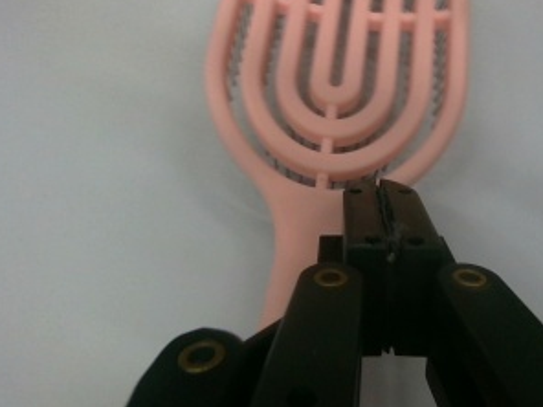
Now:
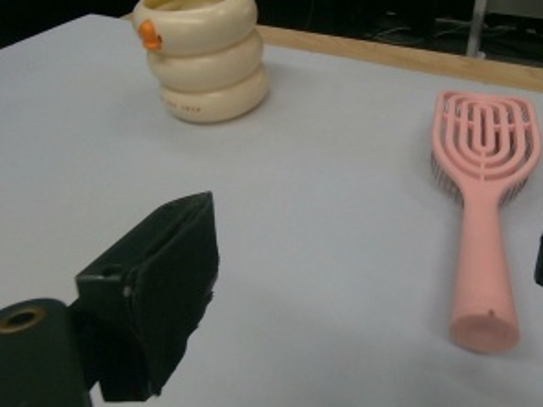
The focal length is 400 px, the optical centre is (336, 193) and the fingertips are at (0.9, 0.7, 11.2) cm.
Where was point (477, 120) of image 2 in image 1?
out of view
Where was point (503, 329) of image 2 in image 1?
out of view
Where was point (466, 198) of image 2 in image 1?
[280, 240]
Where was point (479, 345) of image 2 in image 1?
out of view
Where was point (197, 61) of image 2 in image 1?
out of view
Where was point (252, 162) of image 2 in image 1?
out of view
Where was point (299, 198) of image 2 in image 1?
out of view
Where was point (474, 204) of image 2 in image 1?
[289, 259]
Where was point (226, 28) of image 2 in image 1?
out of view
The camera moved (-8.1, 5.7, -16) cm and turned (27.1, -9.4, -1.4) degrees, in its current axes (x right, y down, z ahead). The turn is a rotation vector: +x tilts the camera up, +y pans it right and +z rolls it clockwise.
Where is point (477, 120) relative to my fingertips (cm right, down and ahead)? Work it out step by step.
Match in image 1: out of view, so can't triangulate
Estimated depth ~ 28.9 cm
Right of the camera = (x - centre x) * depth / focal length = (477 - 336) * 28.9 / 400 = 10.2 cm
Down from the camera = (y - centre y) * depth / focal length = (120 - 193) * 28.9 / 400 = -5.3 cm
From the fingertips = (right, down, depth) - fingertips = (10.2, -5.3, 28.9) - (0.9, 0.7, 11.2) = (9.3, -6.0, 17.7) cm
Is that point where the fingertips would close? no
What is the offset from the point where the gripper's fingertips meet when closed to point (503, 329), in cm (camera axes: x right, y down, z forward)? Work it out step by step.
Match in image 1: out of view, so can't triangulate
Estimated depth ~ 17.9 cm
Right of the camera = (x - centre x) * depth / focal length = (503 - 336) * 17.9 / 400 = 7.5 cm
Down from the camera = (y - centre y) * depth / focal length = (329 - 193) * 17.9 / 400 = 6.1 cm
From the fingertips = (right, down, depth) - fingertips = (7.5, 6.1, 17.9) - (0.9, 0.7, 11.2) = (6.6, 5.4, 6.7) cm
Is that point where the fingertips would close? no
